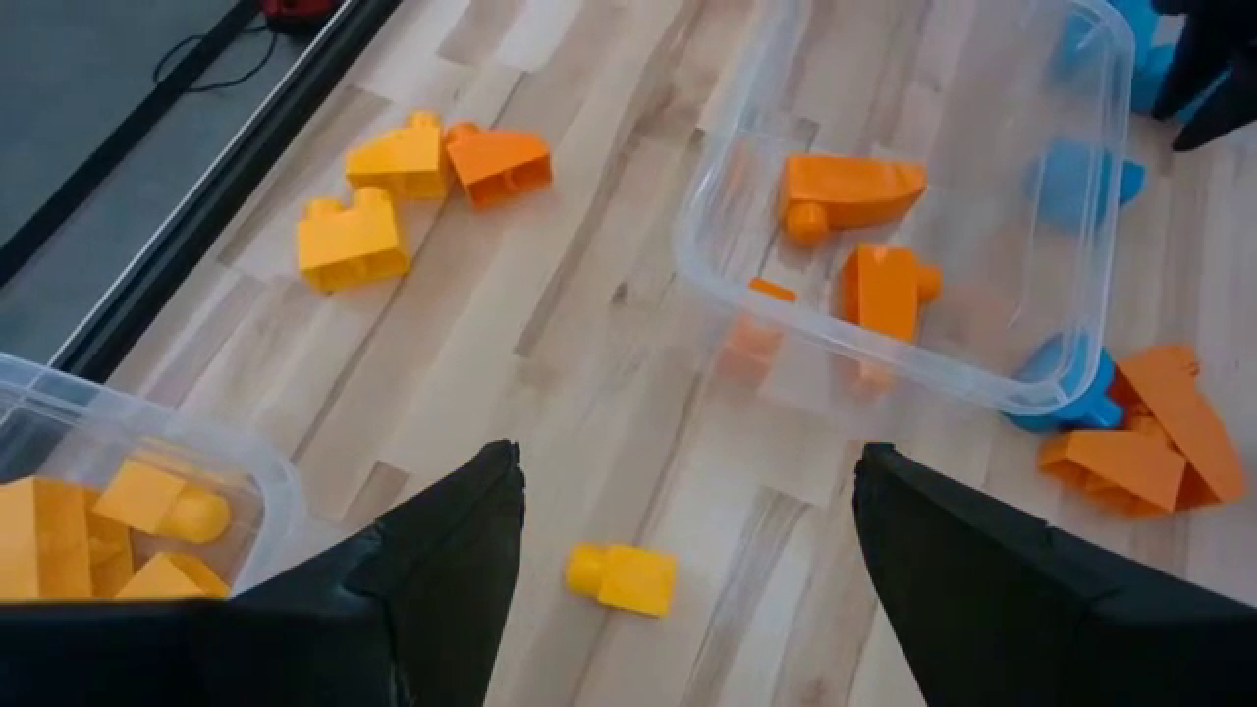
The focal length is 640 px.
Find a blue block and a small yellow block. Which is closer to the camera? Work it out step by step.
Blue block: pixel (1093, 413), depth ≈ 38.0 cm
Small yellow block: pixel (621, 576), depth ≈ 33.9 cm
Comparison: 33.9 < 38.0
Closer: small yellow block
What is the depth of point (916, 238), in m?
0.455
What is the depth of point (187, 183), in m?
1.446
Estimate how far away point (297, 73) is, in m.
0.478
